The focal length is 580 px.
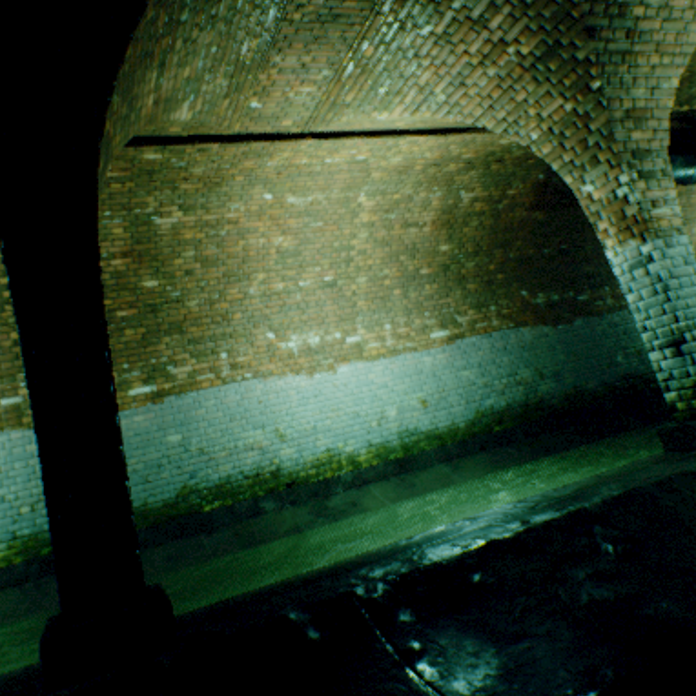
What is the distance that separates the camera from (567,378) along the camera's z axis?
437 inches

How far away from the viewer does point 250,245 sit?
27.6 ft

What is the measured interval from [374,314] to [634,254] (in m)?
4.82

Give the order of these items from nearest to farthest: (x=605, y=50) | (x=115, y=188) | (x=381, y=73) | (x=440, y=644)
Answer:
(x=440, y=644) → (x=605, y=50) → (x=381, y=73) → (x=115, y=188)

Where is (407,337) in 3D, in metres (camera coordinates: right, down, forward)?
(0.97, -0.19, 9.90)

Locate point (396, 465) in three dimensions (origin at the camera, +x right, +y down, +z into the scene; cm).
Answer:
(71, 179, 923)

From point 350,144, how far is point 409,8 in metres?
2.29

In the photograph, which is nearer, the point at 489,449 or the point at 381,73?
the point at 381,73

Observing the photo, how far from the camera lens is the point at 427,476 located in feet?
29.8

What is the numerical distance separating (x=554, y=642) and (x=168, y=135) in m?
5.72

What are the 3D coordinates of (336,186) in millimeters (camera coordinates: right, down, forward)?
(-189, -2362, 8372)

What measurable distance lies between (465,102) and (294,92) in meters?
1.79

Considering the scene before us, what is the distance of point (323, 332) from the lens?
9.28 metres

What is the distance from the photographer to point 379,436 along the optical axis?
9344mm

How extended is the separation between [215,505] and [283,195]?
4431mm

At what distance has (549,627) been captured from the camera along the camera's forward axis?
303 cm

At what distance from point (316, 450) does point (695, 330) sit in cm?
531

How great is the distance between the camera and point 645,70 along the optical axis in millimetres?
5260

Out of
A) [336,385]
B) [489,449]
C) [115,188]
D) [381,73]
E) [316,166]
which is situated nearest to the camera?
[381,73]

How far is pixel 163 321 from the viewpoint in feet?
26.9

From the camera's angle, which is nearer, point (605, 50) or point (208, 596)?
point (605, 50)

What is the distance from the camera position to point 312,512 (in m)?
8.21

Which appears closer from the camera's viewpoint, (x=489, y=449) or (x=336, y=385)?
(x=336, y=385)
